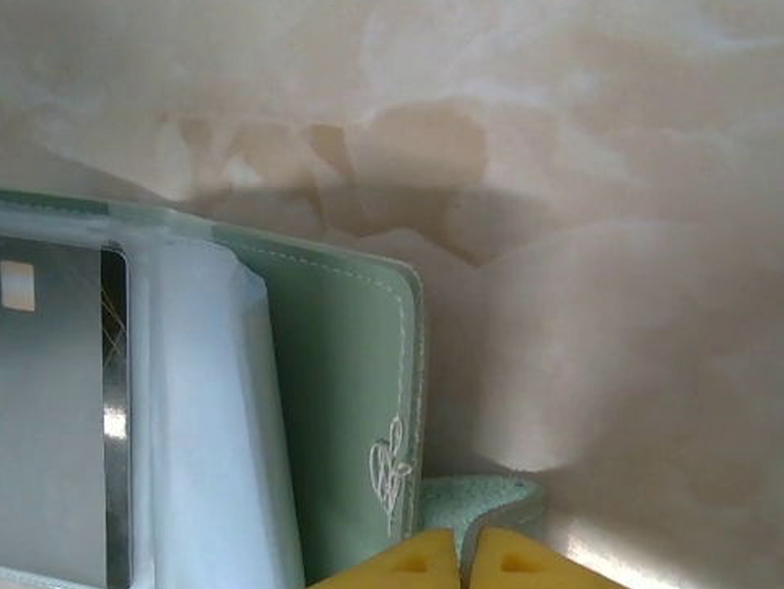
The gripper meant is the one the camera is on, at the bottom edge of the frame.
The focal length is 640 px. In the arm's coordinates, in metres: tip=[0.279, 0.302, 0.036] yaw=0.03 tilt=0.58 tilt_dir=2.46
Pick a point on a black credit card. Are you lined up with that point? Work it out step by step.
Black credit card: pixel (34, 309)
Going straight down, the gripper lands at: (524, 513)
Offset right in the picture ≈ -0.110 m
Offset up in the picture ≈ 0.035 m
Picture right, in the arm's axes = (cos(yaw), sin(yaw)) = (cos(0.03), sin(0.03)) = (1.000, 0.030)
Picture up, in the arm's axes = (-sin(yaw), cos(yaw)) = (-0.030, 1.000)
Move = offset right × picture right + offset up × picture up = -0.110 × (1.000, 0.030) + 0.035 × (-0.030, 1.000) = (-0.111, 0.032) m
Goal = tip + move = (0.279, 0.302) + (-0.111, 0.032) = (0.168, 0.334) m
Distance to move = √((-0.111)² + 0.032²) = 0.116 m
Lined up (within 0.02 m)? 0.116 ≥ 0.02, so no
